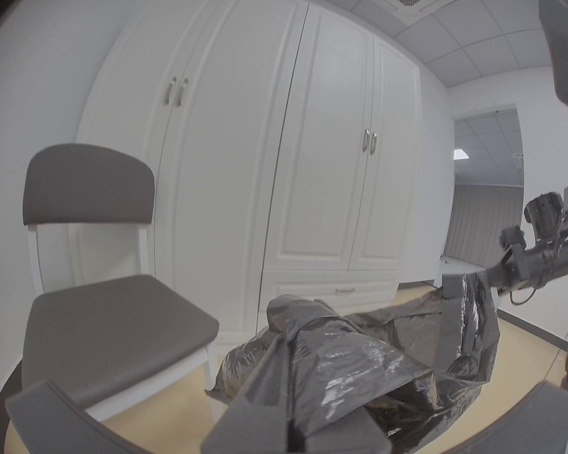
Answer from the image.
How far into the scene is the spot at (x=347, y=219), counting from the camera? 75.4 centimeters
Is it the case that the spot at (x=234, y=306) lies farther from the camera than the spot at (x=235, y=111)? yes
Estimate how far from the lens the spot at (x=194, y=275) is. 60.8 centimeters
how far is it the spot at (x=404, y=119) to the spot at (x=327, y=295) 100.3 centimeters
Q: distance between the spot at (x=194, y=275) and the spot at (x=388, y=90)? 124.6 centimeters
